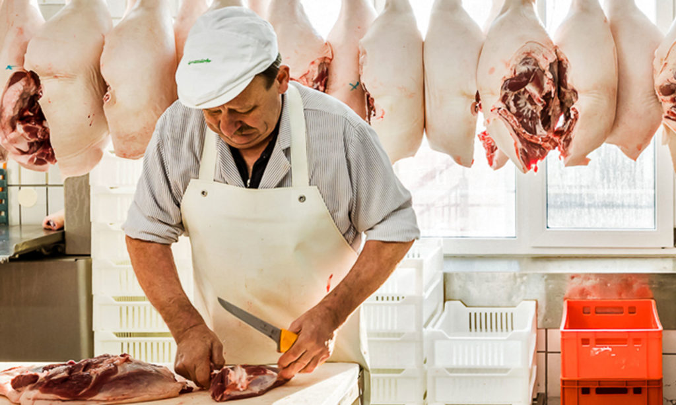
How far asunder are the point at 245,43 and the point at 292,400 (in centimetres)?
72

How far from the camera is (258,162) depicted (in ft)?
5.88

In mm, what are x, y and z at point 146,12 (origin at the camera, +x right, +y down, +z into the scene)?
(-535, -529, 2145)

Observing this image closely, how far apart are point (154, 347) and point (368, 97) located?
174 centimetres

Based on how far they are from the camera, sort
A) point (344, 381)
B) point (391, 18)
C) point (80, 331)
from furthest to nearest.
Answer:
point (80, 331), point (391, 18), point (344, 381)

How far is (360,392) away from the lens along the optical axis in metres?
1.82

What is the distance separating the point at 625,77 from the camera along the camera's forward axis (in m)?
2.11

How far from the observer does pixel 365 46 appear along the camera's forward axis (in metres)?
2.14

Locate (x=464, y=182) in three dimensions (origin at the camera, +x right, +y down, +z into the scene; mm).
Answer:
(667, -106, 4055)

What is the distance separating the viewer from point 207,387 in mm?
1593

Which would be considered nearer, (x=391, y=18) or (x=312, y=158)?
(x=312, y=158)

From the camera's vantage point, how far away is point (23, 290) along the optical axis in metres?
3.49

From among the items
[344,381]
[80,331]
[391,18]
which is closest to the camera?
[344,381]

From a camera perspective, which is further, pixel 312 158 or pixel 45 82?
pixel 45 82

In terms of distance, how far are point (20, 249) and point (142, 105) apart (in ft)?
4.55

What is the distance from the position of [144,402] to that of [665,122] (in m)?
1.52

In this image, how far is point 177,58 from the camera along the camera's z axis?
7.18ft

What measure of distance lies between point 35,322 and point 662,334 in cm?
286

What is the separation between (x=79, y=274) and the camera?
345cm

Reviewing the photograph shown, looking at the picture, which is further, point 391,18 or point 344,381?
point 391,18

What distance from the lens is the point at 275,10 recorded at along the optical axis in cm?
221

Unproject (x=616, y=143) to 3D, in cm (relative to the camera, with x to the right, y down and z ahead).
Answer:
(79, -17, 219)

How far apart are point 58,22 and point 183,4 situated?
0.35m
